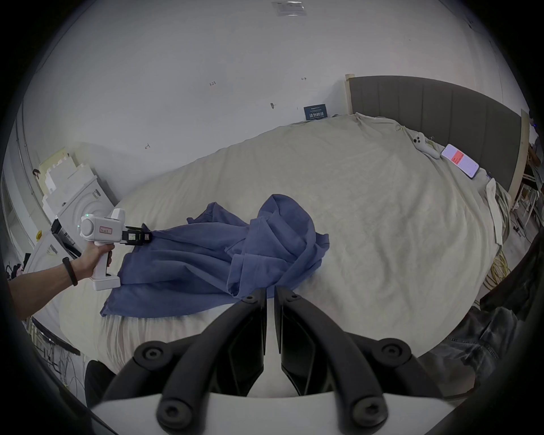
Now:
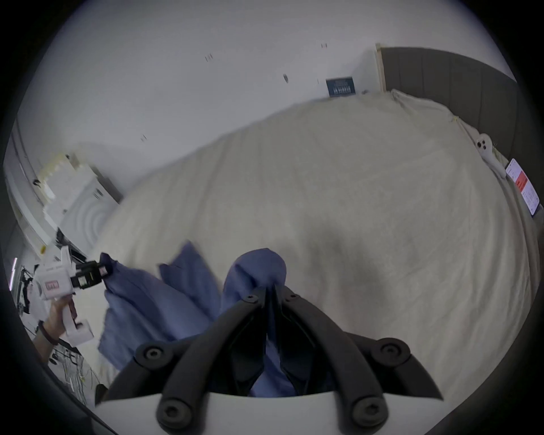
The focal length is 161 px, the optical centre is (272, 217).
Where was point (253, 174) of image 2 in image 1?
[254, 169]
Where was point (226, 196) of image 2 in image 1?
[237, 180]
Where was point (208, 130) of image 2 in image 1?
[207, 143]
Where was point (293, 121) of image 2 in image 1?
[278, 138]
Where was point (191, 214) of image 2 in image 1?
[210, 192]
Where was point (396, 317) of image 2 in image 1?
[346, 217]
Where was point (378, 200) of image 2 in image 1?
[331, 174]
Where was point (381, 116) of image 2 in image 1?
[342, 132]
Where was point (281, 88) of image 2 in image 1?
[268, 112]
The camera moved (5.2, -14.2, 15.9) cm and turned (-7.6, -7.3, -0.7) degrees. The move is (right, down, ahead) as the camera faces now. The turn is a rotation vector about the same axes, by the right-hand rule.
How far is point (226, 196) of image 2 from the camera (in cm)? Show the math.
Match in image 1: (237, 180)
Lens distortion: small
With the camera's turn undone = (237, 180) rotated by (7.6, 7.3, 0.7) degrees = (258, 157)
Disparity in y = 157 - 196 = -39 px
Pixels from centre = 157 - 217 = -60 px
Depth = (focal length * move down - pixels from centre * move ahead) / disparity = (161 * (-14.2) - (-60) * 15.9) / (-39) = (-2286.2 - (-954)) / (-39) = -1332.2 / (-39) = 34.2 cm
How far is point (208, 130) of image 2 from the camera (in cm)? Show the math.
Match in image 1: (207, 143)
Lens distortion: too large to triangulate
Depth ≈ 83.2 cm
